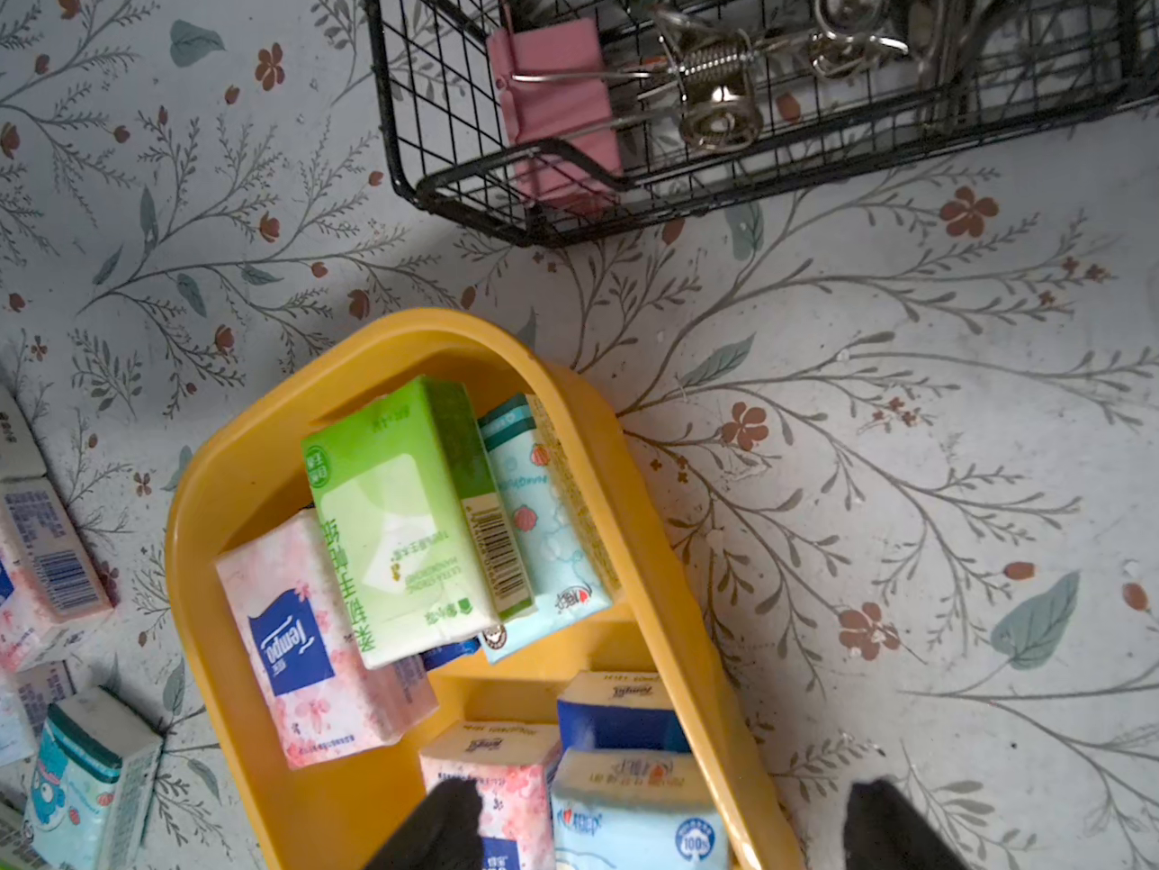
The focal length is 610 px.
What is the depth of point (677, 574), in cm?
20.5
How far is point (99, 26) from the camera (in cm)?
29.2
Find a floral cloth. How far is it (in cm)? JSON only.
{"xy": [1095, 421], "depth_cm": 18.3}
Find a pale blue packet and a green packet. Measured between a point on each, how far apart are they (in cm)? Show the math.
Pale blue packet: at (639, 834), depth ≈ 17.0 cm
Green packet: at (405, 496), depth ≈ 18.4 cm
Difference across the image ≈ 11.3 cm
Depth difference = 18.4 - 17.0 = 1.4 cm
Distance = sqrt(difference across the image^2 + depth difference^2) = sqrt(11.3^2 + 1.4^2) = 11.4 cm
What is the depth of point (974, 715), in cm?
20.1
